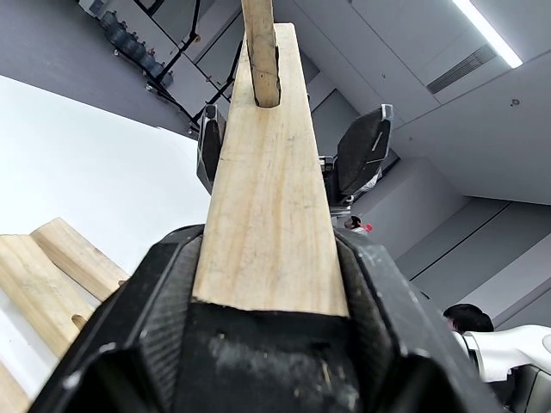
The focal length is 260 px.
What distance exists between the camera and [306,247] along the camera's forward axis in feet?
0.263

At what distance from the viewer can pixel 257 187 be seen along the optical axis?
0.314 ft

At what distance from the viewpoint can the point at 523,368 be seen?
238mm

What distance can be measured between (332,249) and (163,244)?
50 millimetres

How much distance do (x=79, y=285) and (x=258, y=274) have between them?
283mm

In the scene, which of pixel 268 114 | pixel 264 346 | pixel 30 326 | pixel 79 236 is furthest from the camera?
pixel 79 236

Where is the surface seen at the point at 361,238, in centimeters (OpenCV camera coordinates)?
(2.7, 0.6, 8.1)

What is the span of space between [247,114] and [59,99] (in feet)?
1.906

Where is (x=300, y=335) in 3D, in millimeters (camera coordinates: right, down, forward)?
(6, 29, 66)

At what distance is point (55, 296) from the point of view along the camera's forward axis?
0.222 meters

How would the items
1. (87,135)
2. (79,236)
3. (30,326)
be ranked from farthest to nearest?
(87,135)
(79,236)
(30,326)

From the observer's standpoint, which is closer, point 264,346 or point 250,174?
point 264,346

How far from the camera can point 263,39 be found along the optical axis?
0.109 metres

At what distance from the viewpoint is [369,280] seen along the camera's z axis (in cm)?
6.2

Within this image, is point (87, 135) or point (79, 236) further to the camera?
point (87, 135)

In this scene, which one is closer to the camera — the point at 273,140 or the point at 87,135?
the point at 273,140

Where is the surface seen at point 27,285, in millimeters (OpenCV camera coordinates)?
(-202, 53, 210)

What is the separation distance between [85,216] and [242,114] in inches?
13.03

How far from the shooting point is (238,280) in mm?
73

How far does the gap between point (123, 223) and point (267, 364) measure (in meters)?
0.403

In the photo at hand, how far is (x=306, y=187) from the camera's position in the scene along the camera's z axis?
94 millimetres

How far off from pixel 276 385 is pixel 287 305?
0.060 ft

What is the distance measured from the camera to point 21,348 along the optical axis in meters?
0.196
